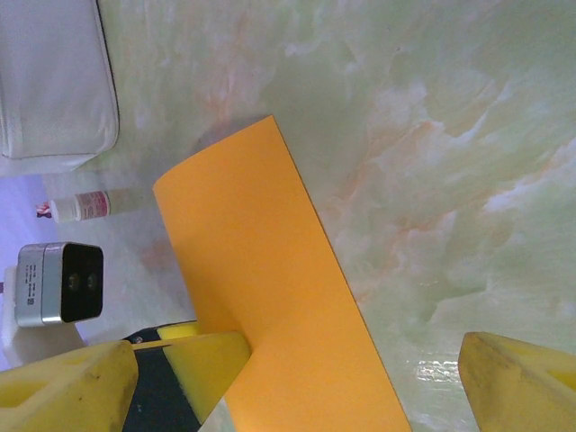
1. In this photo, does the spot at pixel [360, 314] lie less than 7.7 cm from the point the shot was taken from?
Nope.
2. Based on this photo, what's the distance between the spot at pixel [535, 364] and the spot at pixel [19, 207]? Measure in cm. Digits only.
86.1
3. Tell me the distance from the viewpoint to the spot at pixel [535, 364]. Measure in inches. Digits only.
2.8
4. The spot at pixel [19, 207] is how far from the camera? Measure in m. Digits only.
0.694
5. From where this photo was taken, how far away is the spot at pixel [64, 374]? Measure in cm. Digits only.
7.2
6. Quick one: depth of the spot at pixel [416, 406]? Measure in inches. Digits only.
5.8
